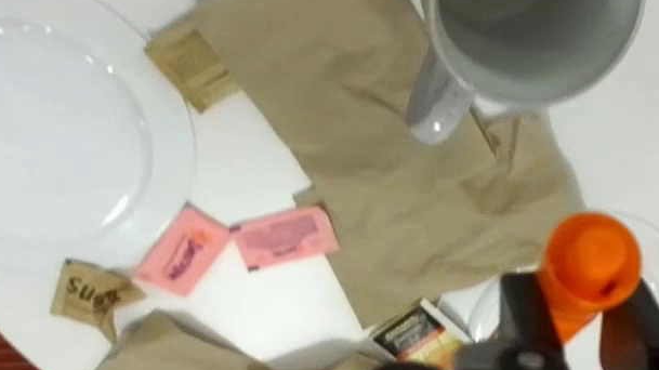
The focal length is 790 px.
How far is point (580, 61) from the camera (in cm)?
35.3
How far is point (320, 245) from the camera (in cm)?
49.8
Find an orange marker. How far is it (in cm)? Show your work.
Pixel: (590, 262)
Edges: (545, 295), (631, 233)
Span in the image = √((631 − 545)² + (295 − 233)²) = 106 px
True span ≈ 2.1 cm
Distance = focal length × true span ÷ span in the image = 790 × 2.1 ÷ 106 = 15.7 cm
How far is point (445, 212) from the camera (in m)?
0.492
